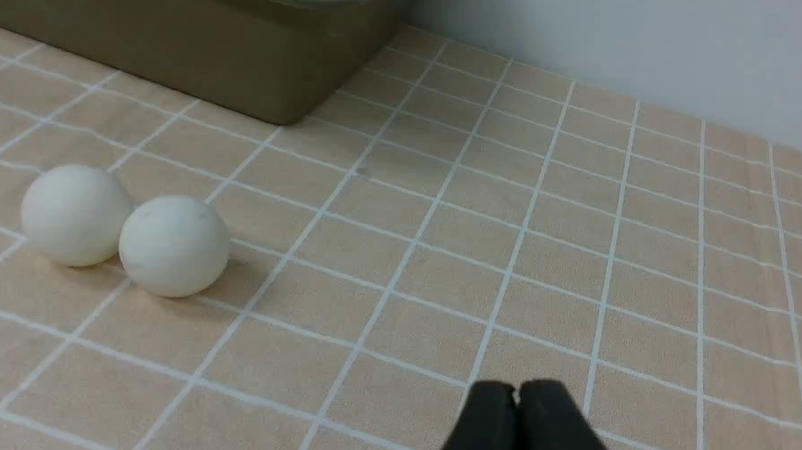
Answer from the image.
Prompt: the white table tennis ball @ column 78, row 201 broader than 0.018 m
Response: Yep.

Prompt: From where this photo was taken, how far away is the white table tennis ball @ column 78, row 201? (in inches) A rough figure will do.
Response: 12 in.

